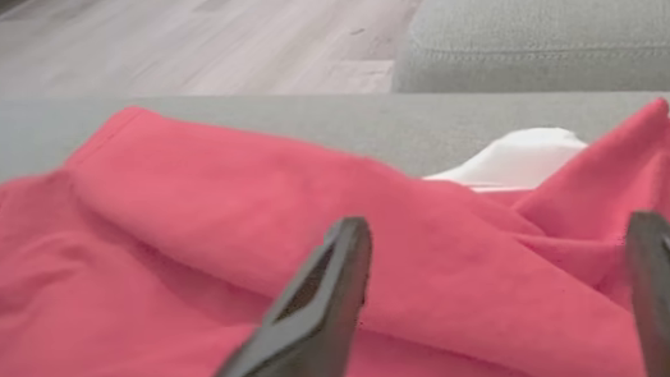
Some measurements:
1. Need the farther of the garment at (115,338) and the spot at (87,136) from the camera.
The spot at (87,136) is the more distant one.
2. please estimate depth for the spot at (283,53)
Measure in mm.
The depth is 1479 mm.
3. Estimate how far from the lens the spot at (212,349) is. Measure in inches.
The spot at (212,349) sits about 9.2 in away.
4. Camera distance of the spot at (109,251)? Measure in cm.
31.3 cm or so.
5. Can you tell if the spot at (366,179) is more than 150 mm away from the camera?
Yes.
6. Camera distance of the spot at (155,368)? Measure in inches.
9.0 in from the camera.
